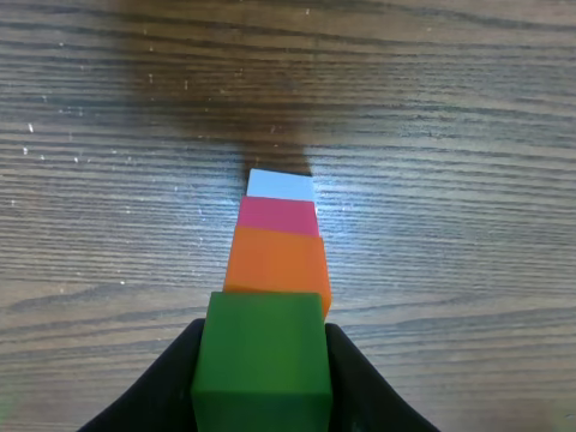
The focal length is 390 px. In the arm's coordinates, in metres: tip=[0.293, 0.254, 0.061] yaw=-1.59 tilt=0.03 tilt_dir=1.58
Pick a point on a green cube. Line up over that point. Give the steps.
Green cube: pixel (263, 342)
Where the gripper would land: (271, 205)
Gap right in the picture ≈ 0.001 m
Gap up in the picture ≈ 0.014 m (measured in the arm's xy plane; from this camera angle, the point appears below the landing spot)
Picture right, in the arm's axes = (cos(yaw), sin(yaw)) = (cos(-1.59), sin(-1.59)) = (-0.019, -1.000)
Picture up, in the arm's axes = (-sin(yaw), cos(yaw)) = (1.000, -0.019)
Move = gap right · picture right + gap up · picture up = 0.001 · (-0.019, -1.000) + 0.014 · (1.000, -0.019) = (0.014, -0.001) m
Target = tip + move = (0.293, 0.254) + (0.014, -0.001) = (0.307, 0.253) m
Distance to move = √(0.014² + (-0.001)²) = 0.014 m
Lined up before the move (within 0.02 m)? 0.014 < 0.02, so yes
